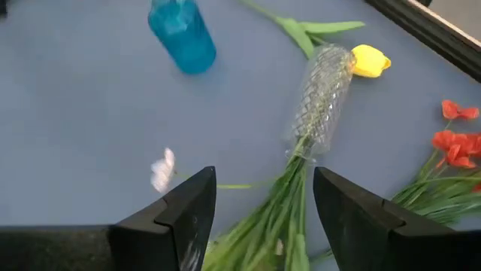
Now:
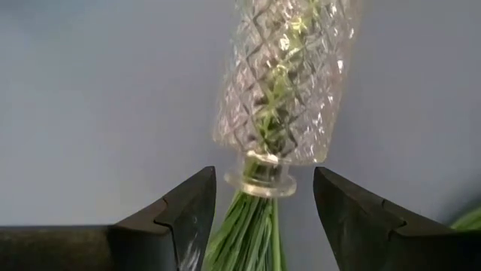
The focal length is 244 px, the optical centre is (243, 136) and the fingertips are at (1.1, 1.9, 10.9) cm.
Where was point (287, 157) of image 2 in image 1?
[312, 148]
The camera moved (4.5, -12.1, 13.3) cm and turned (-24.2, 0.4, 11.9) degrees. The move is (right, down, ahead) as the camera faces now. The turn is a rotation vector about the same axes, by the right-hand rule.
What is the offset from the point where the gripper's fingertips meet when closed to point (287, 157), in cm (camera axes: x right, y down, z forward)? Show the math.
Same point in image 1: (312, 148)
Lens distortion: small
With the camera's turn undone = (312, 148) rotated by (24.2, -0.4, -11.9) degrees = (306, 25)
Parallax in y = 25 - 157 = -132 px
Pixels from centre = 25 - 136 = -111 px
Depth = (focal length * move down - pixels from centre * move ahead) / parallax = (244 * (-12.1) - (-111) * 13.3) / (-132) = (-2952.4 - (-1476.3)) / (-132) = -1476.1 / (-132) = 11.2 cm
Right of the camera = (x - centre x) * depth / focal length = (287 - 243) * 11.2 / 244 = 2.0 cm
Down from the camera = (y - centre y) * depth / focal length = (157 - 136) * 11.2 / 244 = 1.0 cm
From the fingertips = (right, down, depth) - fingertips = (2.0, 1.0, 11.2) - (1.1, 1.9, 10.9) = (0.9, -0.9, 0.3) cm
If I closed now, would that point be between the fingertips? yes
